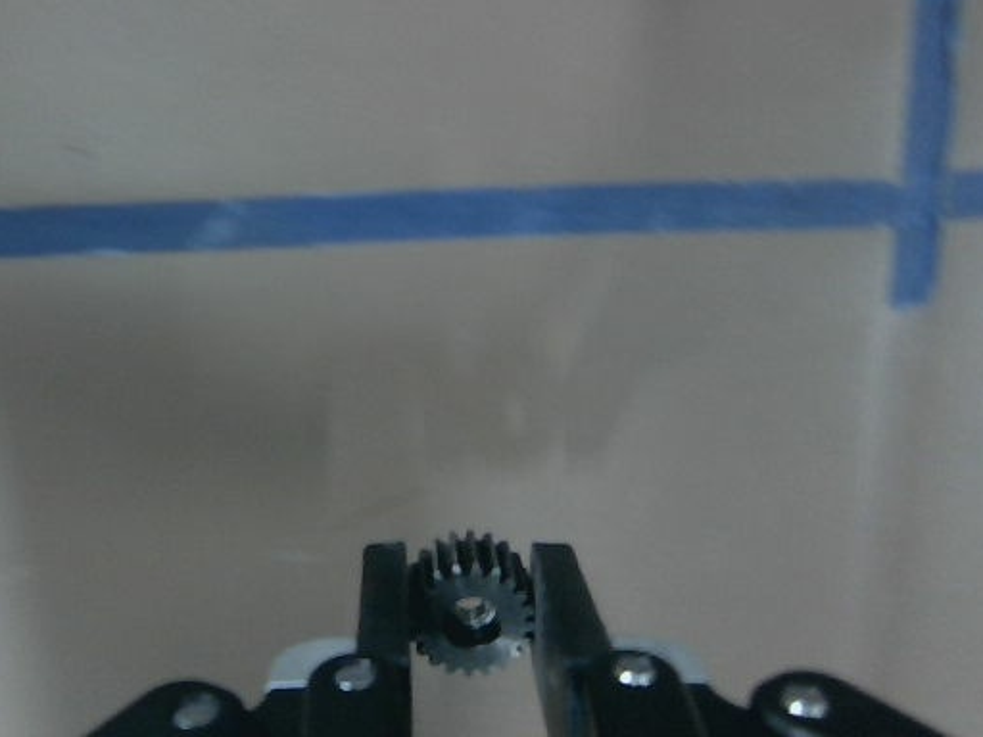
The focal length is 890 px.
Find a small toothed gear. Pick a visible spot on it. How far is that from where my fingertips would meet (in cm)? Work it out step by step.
Where the fingertips would meet: at (467, 599), depth ≈ 16.0 cm
Small toothed gear: at (467, 582), depth ≈ 14.3 cm
Forward = object depth - fingertip depth = 14.3 - 16.0 = -1.7 cm
Right of the fingertips ≈ -0.1 cm
Down from the fingertips ≈ -0.9 cm
Straight-line distance = √(forward² + right² + down²) = √((-1.7)² + (-0.1)² + (-0.9)²) = 1.9 cm
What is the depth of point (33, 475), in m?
0.19
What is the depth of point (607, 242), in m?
0.18
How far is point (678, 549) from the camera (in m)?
0.20
